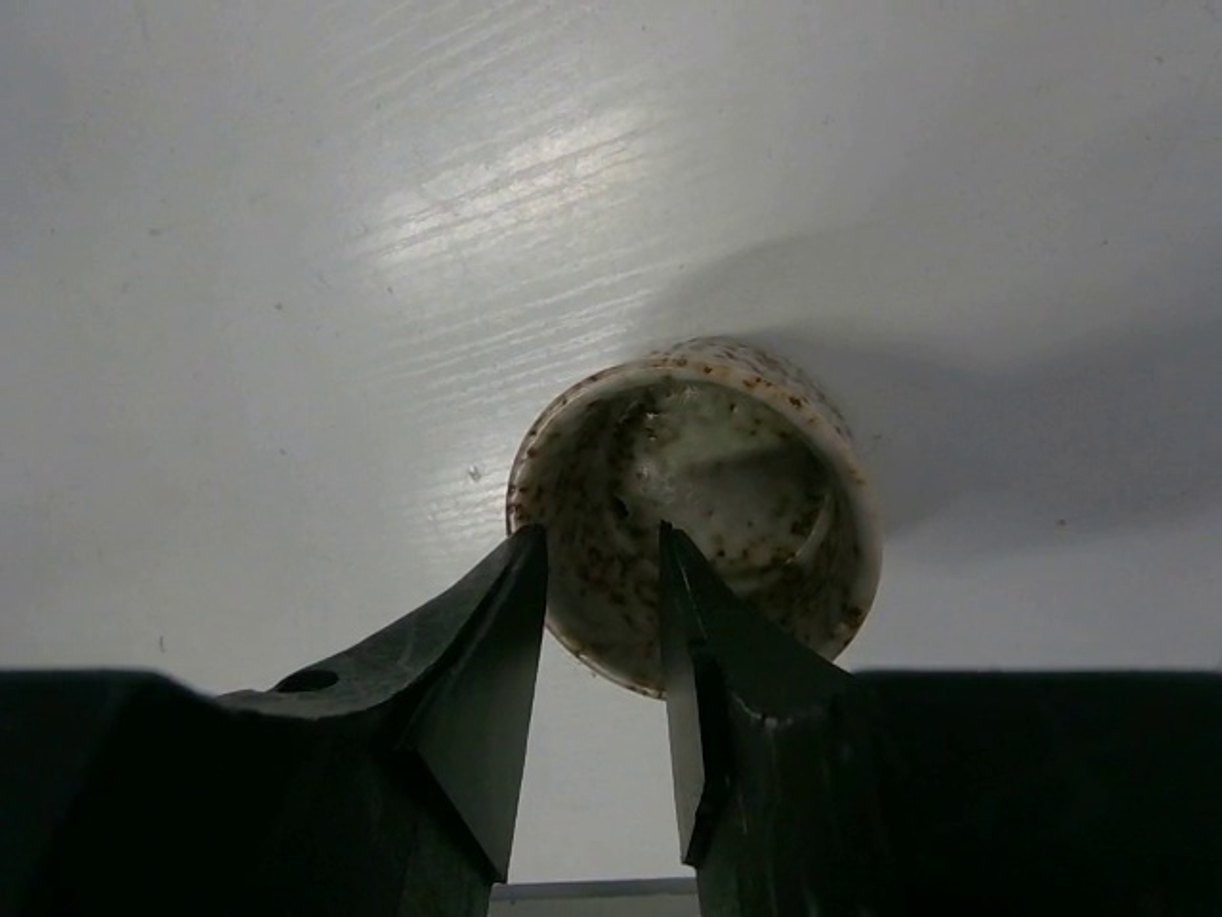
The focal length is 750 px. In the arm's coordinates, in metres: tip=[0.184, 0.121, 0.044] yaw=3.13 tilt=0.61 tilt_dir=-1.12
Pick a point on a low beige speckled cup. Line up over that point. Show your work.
Low beige speckled cup: pixel (707, 434)
Spot straight below the gripper: (638, 498)
Error right in the image: about 0.015 m
Error up in the image: about 0.016 m
Image right, in the arm's axes = (cos(yaw), sin(yaw)) = (cos(3.13), sin(3.13)) = (-1.000, 0.012)
Image up, in the arm's axes = (-sin(yaw), cos(yaw)) = (-0.012, -1.000)
Move = error right * image right + error up * image up = 0.015 * (-1.000, 0.012) + 0.016 * (-0.012, -1.000) = (-0.015, -0.016) m
Goal = tip + move = (0.184, 0.121) + (-0.015, -0.016) = (0.169, 0.105) m
Distance to move = sqrt((-0.015)^2 + (-0.016)^2) = 0.022 m
Lined up before moving (within 0.02 m)? 0.022 >= 0.02, so no
